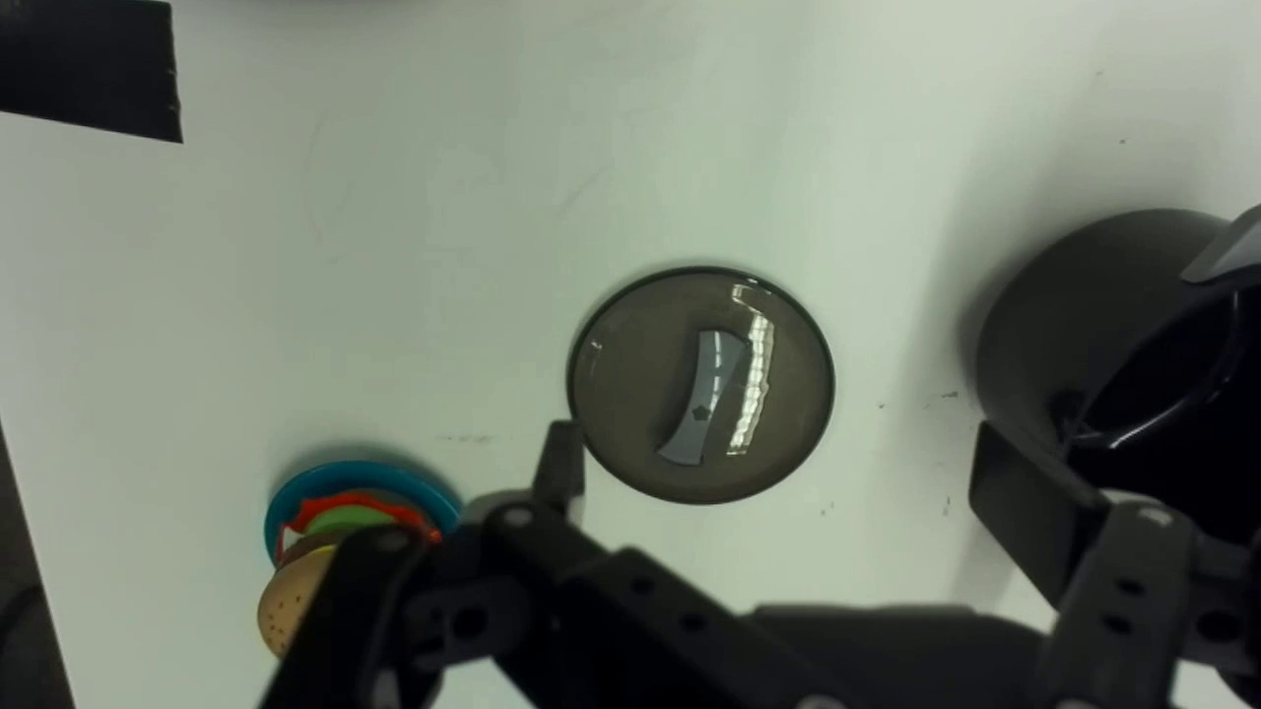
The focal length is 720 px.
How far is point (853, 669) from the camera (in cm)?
8.5
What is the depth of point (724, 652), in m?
0.08
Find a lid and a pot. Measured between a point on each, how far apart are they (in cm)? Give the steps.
Lid: at (630, 394), depth ≈ 31.5 cm
Pot: at (1074, 325), depth ≈ 22.7 cm
Gap across the image ≈ 14.2 cm
Depth gap = 31.5 − 22.7 = 8.8 cm
Straight-line distance = √(gap across the image² + depth gap²) = √(14.2² + 8.8²) = 16.7 cm
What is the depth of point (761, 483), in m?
0.33
